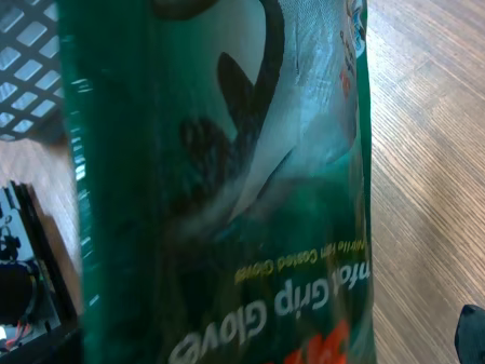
To be in line with the basket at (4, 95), the fingertips should slide 29.7 centimetres to the left.
The approach-axis offset between the TCP and the basket is 29.6 centimetres.
